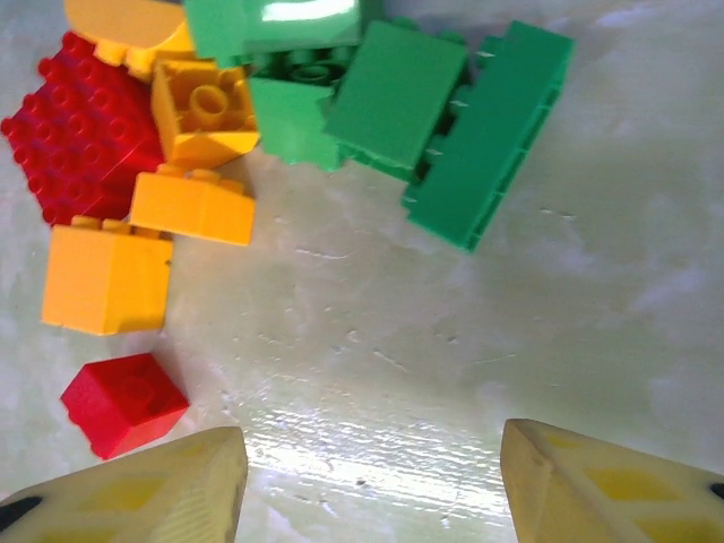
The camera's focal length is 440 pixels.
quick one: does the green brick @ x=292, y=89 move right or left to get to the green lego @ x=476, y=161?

Right

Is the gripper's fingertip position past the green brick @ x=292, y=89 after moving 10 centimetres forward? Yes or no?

Yes

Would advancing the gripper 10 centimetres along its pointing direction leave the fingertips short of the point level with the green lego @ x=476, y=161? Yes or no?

No

